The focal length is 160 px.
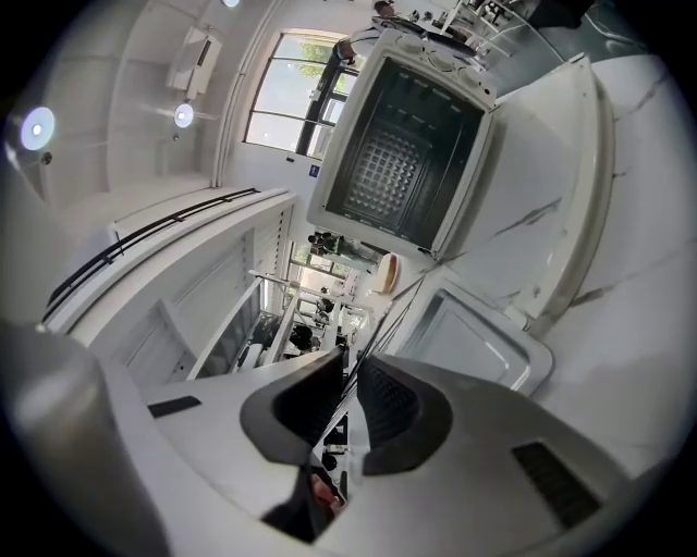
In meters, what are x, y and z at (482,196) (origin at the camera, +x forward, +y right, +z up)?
(0.231, 0.232, 0.135)

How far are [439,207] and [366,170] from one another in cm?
15.3

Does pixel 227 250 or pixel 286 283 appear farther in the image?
pixel 227 250

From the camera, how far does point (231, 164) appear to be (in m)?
3.386

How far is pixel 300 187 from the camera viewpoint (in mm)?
3817

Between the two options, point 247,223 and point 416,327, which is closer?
point 416,327

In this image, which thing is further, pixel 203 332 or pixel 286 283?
pixel 203 332

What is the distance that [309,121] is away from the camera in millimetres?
3035

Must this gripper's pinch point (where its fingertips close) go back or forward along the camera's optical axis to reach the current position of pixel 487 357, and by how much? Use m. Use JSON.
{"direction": "forward", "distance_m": 0.050}

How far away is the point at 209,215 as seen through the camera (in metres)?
1.737

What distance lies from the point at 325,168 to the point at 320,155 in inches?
168.25

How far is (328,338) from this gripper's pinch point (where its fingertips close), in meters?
1.481

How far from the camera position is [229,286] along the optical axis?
8.963ft

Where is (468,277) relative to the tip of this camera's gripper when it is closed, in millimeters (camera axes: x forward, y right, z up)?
(125, 193, 44)

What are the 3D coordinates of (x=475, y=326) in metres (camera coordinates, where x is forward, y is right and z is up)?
(0.191, 0.171, -0.076)

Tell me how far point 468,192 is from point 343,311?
252.7 centimetres

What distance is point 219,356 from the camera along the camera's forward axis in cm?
101.7

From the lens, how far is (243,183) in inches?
144.23

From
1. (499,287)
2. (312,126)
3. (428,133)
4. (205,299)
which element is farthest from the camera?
(312,126)

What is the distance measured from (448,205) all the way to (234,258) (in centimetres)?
339.1

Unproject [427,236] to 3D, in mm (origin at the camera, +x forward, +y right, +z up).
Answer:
(302, 147, 70)

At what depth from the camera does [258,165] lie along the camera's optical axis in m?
3.477

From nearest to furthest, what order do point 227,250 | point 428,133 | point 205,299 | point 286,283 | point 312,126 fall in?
point 428,133
point 286,283
point 205,299
point 227,250
point 312,126

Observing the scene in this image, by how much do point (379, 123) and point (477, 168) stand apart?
7.57 inches

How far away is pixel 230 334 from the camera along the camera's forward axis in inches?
45.49

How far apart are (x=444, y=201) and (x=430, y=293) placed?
17.8 centimetres

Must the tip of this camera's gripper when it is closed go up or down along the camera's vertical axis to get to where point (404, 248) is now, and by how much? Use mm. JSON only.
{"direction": "up", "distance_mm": 97}
